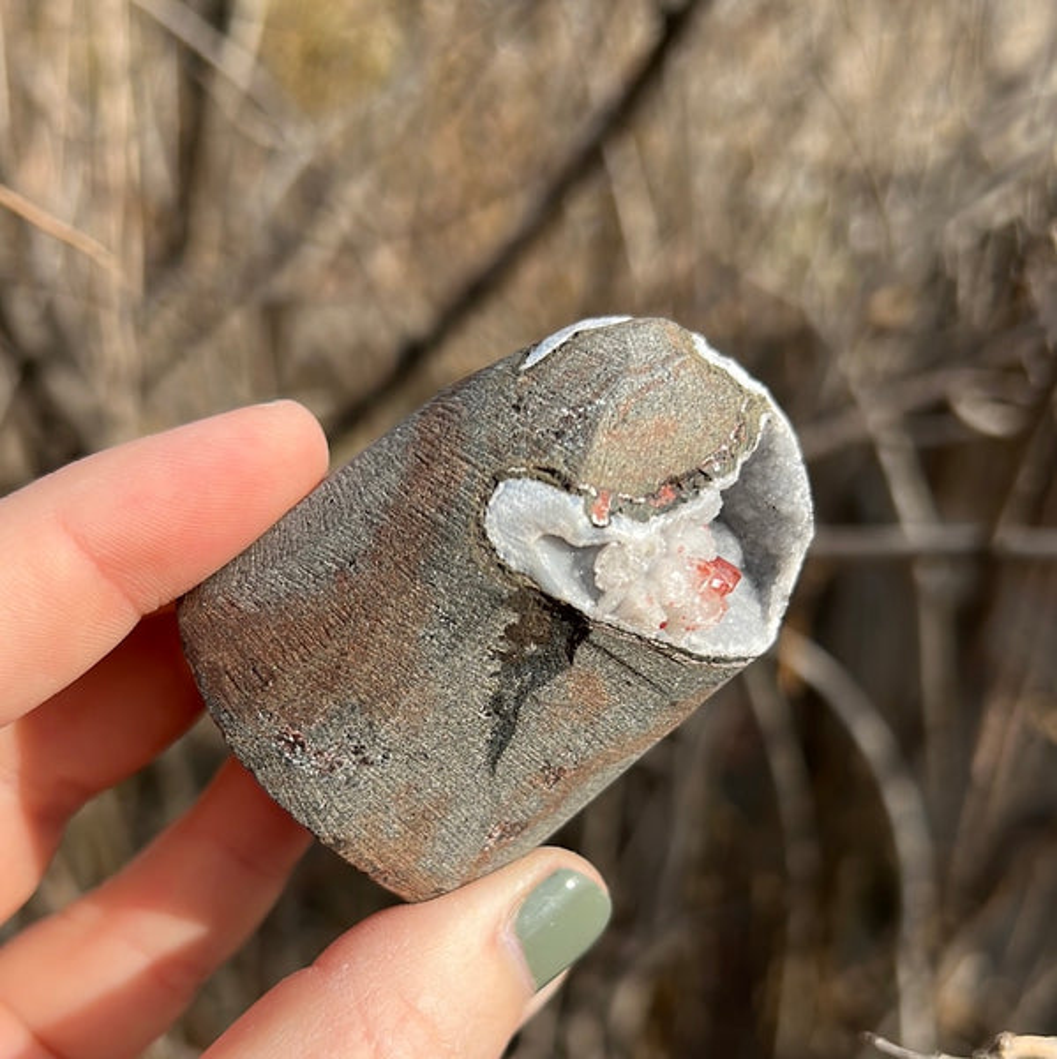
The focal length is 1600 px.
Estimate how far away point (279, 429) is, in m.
0.187
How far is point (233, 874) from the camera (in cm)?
22.0
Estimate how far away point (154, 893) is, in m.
0.220
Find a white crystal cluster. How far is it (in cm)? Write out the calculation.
Location: (630, 563)
Endpoints: (486, 514), (761, 616)
Apparent size = sqrt((761 - 486)**2 + (616 - 514)**2) = 293 px
Physical size ~ 2.9 cm
Distance from the camera = focal length * physical size / apparent size = 1600 * 2.9 / 293 = 15.8 cm
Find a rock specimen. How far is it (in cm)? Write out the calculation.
Location: (509, 599)
Endpoints: (260, 779), (768, 403)
Apparent size = sqrt((768 - 260)**2 + (779 - 403)**2) = 632 px
Physical size ~ 6.4 cm
Distance from the camera = focal length * physical size / apparent size = 1600 * 6.4 / 632 = 16.2 cm
